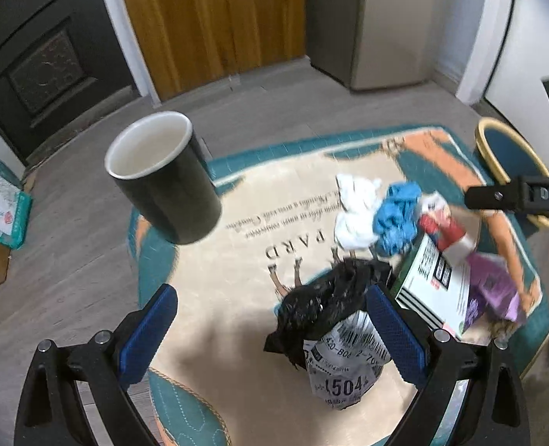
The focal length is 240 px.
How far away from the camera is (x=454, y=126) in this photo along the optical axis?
2.293 ft

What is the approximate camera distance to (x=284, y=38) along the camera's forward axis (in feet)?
2.273

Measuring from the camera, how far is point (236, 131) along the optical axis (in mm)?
690

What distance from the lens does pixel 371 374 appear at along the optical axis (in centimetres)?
13.3

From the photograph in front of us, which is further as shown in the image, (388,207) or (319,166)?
(319,166)

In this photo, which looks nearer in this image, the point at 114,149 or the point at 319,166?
the point at 114,149

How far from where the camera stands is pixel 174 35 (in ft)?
1.686

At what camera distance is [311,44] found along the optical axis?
0.785m

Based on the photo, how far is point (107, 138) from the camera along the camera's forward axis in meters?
0.765

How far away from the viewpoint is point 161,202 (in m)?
0.180

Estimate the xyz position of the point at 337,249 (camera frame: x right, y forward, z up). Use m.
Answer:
(0.064, 0.237, -0.027)

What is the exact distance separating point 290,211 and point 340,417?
0.216 metres

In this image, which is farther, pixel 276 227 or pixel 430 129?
pixel 430 129

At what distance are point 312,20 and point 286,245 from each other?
93.1 cm

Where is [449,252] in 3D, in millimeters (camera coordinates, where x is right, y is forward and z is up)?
(157, 172, -26)

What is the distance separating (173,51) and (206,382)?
82.6cm

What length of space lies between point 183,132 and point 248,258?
0.440 ft

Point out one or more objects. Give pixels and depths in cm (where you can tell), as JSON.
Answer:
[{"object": "patterned rug", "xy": [236, 263], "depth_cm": 23.4}, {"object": "grey cabinet", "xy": [368, 26]}, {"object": "black plastic bag", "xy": [326, 294], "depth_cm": 16.5}, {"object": "dark door", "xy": [34, 61]}, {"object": "wooden door", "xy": [213, 26], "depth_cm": 54.8}, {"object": "black cup", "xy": [162, 178], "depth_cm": 16.1}]
